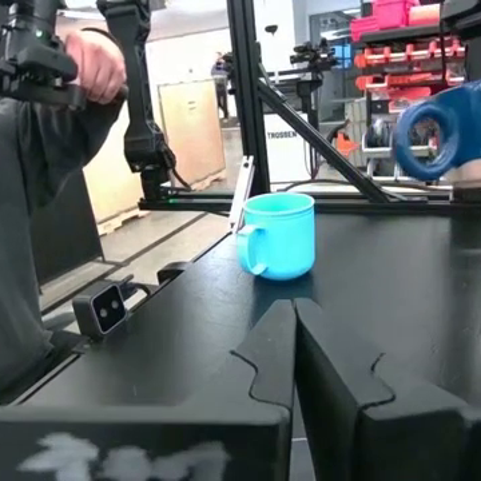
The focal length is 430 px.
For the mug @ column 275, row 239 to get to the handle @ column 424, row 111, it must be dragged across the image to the right.
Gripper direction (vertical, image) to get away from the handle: down.
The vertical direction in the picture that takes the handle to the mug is down.
